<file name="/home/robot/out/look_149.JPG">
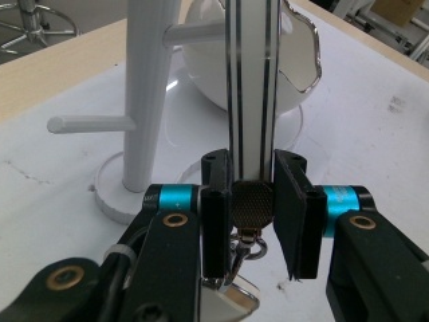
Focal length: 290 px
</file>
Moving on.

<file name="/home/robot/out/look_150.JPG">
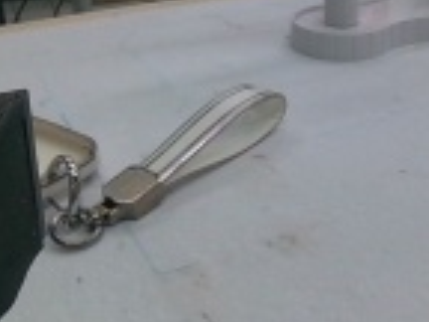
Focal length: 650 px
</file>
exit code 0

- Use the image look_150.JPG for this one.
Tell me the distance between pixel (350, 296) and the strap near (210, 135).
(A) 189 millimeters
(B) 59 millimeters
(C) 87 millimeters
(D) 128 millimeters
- C
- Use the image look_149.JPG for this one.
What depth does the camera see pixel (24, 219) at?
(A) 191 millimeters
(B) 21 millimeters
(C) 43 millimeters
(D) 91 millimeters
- A
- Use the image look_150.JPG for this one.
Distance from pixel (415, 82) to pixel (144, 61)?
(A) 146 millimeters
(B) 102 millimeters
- A
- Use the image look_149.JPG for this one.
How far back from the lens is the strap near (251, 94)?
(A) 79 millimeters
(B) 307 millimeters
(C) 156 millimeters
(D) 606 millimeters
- A
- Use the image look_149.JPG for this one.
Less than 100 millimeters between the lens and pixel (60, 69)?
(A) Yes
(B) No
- B
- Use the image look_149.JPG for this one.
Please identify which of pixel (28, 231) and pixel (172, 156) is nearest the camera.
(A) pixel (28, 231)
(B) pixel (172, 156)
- A
